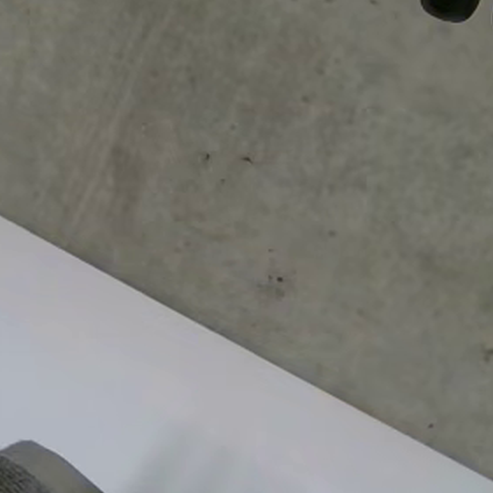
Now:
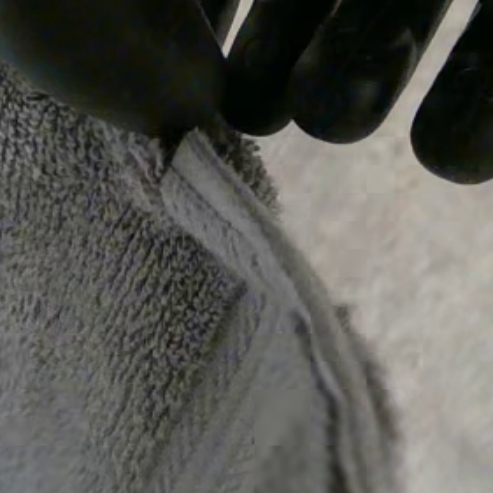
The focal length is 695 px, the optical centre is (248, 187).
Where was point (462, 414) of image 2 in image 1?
[420, 226]
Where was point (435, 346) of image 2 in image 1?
[382, 163]
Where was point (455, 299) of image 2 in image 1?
[394, 109]
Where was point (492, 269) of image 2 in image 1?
[426, 69]
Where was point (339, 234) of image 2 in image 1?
[259, 68]
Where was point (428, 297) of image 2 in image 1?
[366, 114]
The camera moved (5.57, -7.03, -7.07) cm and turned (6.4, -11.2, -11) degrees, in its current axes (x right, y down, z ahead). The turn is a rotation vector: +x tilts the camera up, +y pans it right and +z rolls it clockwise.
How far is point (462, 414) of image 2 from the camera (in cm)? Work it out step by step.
Same point in image 1: (420, 226)
Lens distortion: small
Corrected for the turn = (420, 226) rotated by (-6.4, 11.2, 11) degrees = (557, 359)
Parallax in x = 557 − 462 = 95 px
Pixels from centre = 557 − 248 = 309 px
Depth = (focal length × move right − pixels from centre × move ahead) / parallax = (695 × 5.57 − 309 × (-7.07)) / 95 = (3871.15 − (-2184.63)) / 95 = 6055.78 / 95 = 63.7 cm
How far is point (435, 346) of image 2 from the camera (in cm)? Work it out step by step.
Same point in image 1: (382, 163)
Lens distortion: small
Corrected for the turn = (382, 163) rotated by (-6.4, 11.2, 11) degrees = (525, 283)
Parallax in x = 525 − 435 = 90 px
Pixels from centre = 525 − 248 = 277 px
Depth = (focal length × move right − pixels from centre × move ahead) / parallax = (695 × 5.57 − 277 × (-7.07)) / 90 = (3871.15 − (-1958.39)) / 90 = 5829.54 / 90 = 64.8 cm
